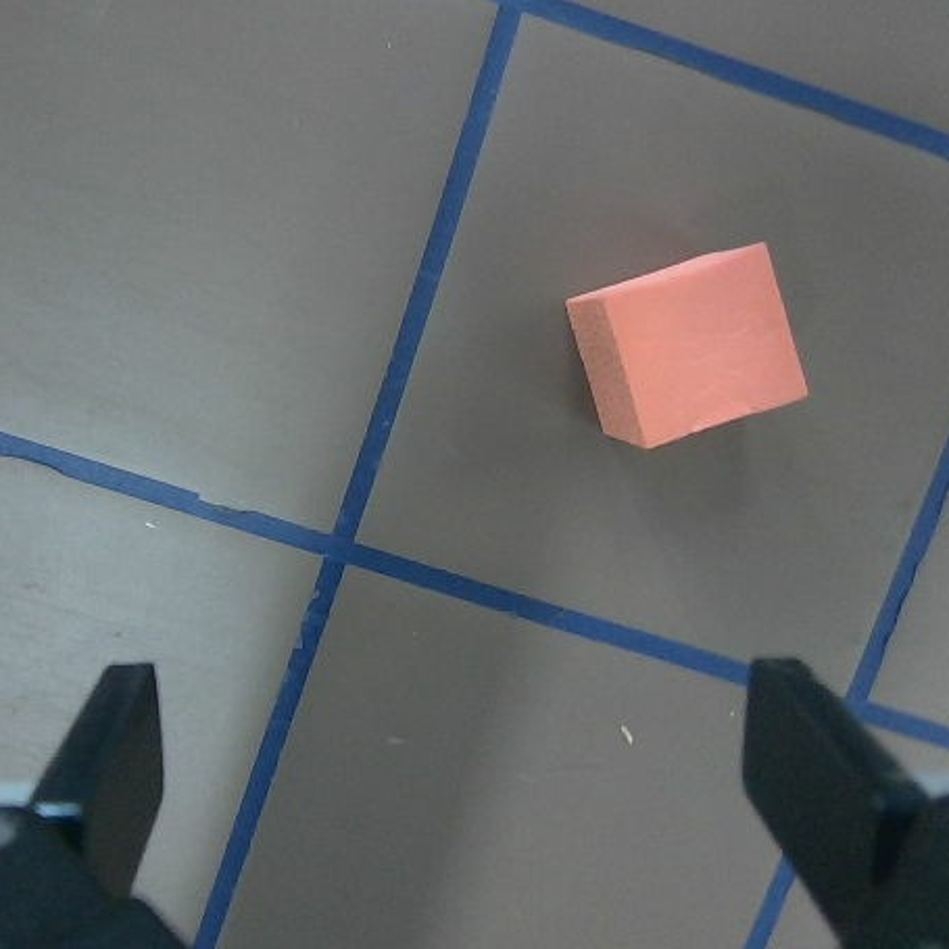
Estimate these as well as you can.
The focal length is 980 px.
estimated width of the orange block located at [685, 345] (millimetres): 77
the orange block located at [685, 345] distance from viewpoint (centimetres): 35.5
